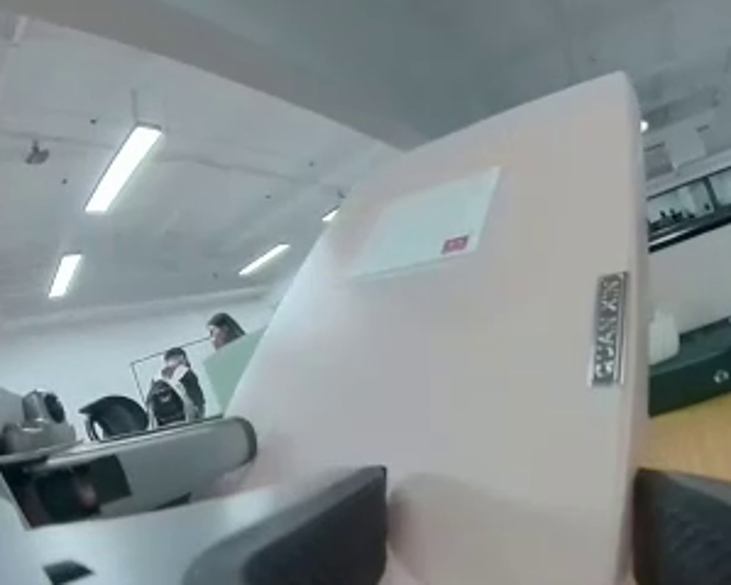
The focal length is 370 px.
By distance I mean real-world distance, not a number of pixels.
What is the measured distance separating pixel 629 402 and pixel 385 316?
3.53 inches

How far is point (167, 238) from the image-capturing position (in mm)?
5049

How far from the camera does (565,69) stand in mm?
3391

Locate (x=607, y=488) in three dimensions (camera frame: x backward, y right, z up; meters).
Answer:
(-0.065, 0.051, -0.046)

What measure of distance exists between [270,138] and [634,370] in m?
4.370

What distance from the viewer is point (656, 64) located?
317.9cm

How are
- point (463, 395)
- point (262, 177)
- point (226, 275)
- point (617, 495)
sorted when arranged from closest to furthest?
1. point (617, 495)
2. point (463, 395)
3. point (262, 177)
4. point (226, 275)

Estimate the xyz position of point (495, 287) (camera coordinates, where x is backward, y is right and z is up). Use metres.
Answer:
(-0.113, 0.041, 0.002)

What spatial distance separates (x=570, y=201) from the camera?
10.6 cm

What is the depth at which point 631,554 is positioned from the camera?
0.200 ft

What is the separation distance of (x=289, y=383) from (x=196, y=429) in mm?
54

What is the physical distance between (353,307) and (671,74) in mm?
5745

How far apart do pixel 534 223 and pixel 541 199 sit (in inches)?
0.41

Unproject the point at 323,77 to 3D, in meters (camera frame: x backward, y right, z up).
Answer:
(-1.607, -0.238, 0.960)

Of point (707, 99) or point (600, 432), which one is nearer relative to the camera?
point (600, 432)

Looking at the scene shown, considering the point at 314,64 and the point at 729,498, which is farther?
the point at 314,64

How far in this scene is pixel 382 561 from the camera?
0.297 ft

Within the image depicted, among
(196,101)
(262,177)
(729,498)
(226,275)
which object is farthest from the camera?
(226,275)

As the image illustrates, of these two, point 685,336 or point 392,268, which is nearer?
point 392,268

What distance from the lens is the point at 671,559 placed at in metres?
0.048

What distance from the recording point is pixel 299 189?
5.062 m

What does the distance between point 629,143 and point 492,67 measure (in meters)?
4.149

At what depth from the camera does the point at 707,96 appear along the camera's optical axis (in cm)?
340.6
